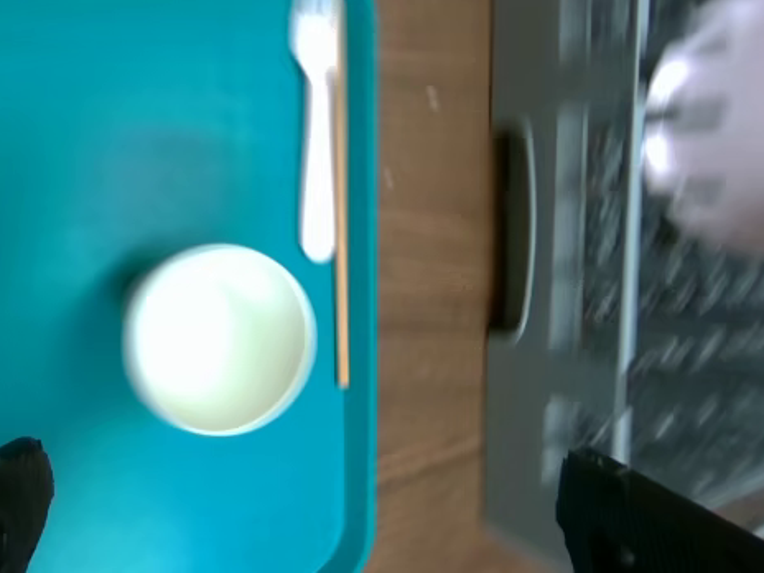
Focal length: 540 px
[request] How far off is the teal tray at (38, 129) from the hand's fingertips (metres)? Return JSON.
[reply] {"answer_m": 0.229}
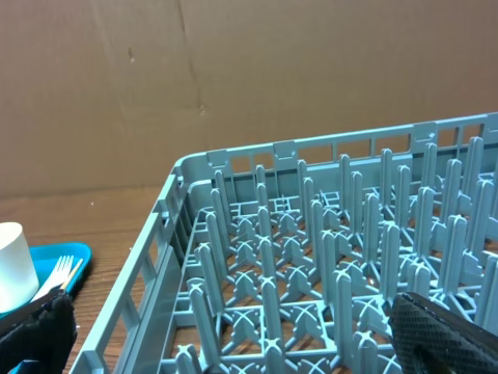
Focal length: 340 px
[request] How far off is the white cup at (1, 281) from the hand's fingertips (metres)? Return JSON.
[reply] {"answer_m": 0.368}
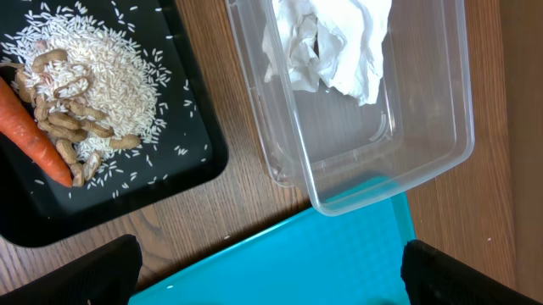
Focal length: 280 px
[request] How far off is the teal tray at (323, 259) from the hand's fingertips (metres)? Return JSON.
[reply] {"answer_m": 0.287}
